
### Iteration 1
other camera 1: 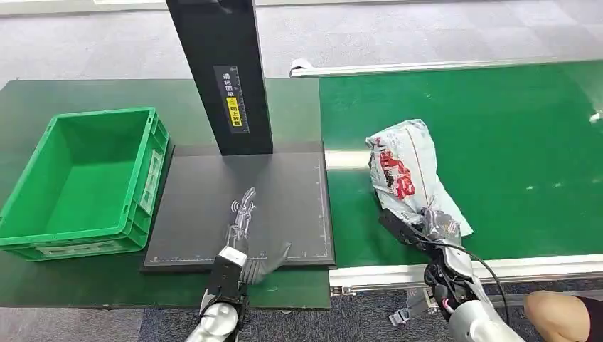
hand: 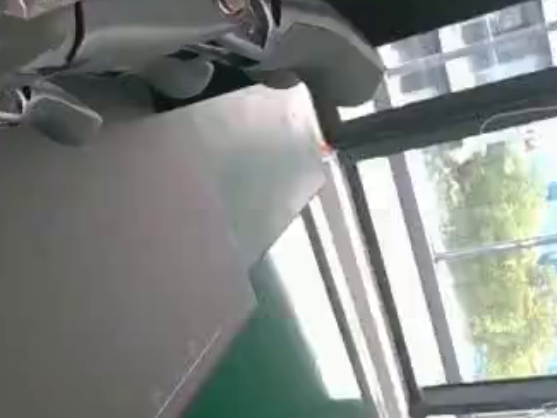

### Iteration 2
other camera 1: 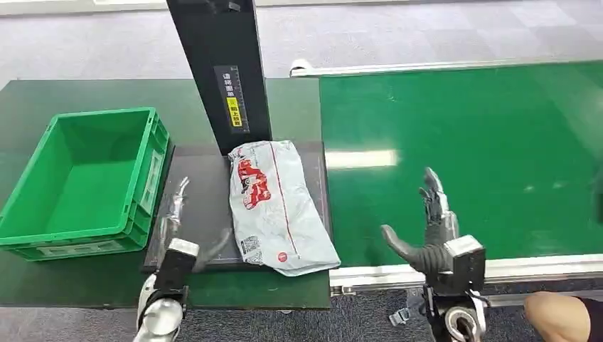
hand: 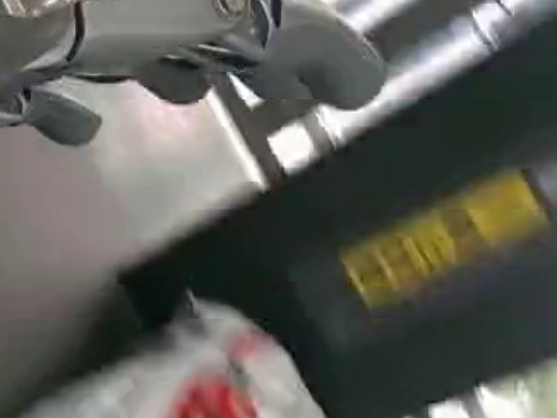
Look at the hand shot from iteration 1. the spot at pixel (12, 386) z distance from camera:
26.4 cm
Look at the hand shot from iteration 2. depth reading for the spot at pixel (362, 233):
37.1 cm
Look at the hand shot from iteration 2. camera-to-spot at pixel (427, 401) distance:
37.0 cm
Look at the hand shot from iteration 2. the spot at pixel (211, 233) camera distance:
39.6 cm
